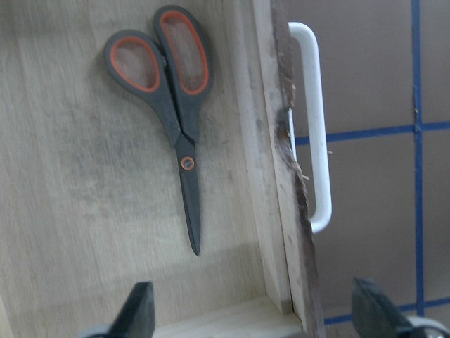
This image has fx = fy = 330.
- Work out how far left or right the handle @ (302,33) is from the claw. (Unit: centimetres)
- 4.4 centimeters to the right.
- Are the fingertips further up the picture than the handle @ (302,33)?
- No.
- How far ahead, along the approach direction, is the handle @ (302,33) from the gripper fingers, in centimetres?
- 10.0 centimeters.
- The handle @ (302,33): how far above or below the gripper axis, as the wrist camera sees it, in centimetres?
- 15.0 centimeters up.
